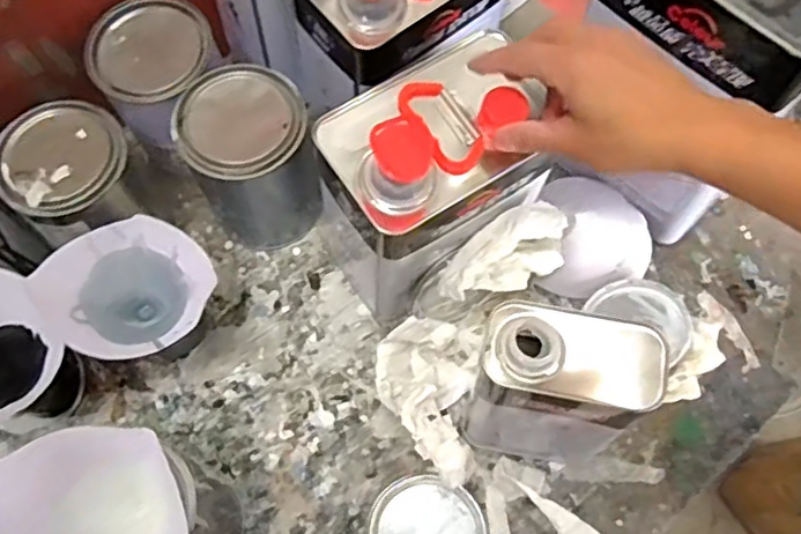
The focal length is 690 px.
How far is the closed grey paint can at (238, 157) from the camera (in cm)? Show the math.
Edge pixels: (247, 63), (247, 247)
True size ≈ 16.2 cm
Size in the image = 247 - 63 = 184 px
Depth = focal length * true size / size in the image = 690 * 16.2 / 184 = 60.8 cm
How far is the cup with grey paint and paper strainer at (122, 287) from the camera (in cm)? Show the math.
Edge pixels: (45, 327), (199, 245)
True size ≈ 14.5 cm
Size in the image = sqrt((199 - 45)^2 + (327 - 245)^2) = 174 px
Depth = focal length * true size / size in the image = 690 * 14.5 / 174 = 57.5 cm
